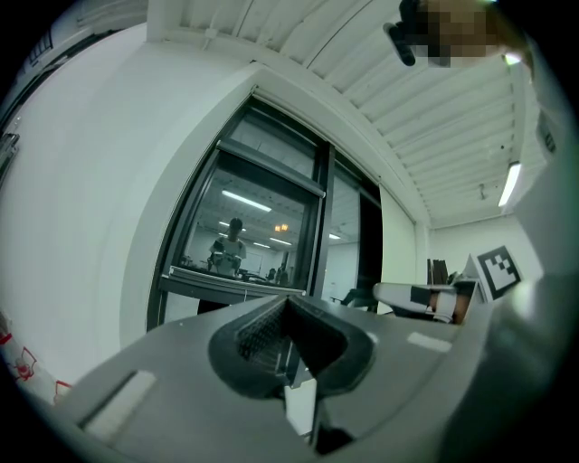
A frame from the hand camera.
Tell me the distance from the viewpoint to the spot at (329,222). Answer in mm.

909 millimetres

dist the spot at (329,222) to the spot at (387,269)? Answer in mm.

930 millimetres

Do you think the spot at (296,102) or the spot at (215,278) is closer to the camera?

the spot at (215,278)

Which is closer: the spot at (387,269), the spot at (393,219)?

the spot at (387,269)

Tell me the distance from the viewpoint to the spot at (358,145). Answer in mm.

1201 millimetres

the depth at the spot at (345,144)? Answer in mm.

1187 millimetres

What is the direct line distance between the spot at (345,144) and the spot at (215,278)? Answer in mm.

1542 millimetres

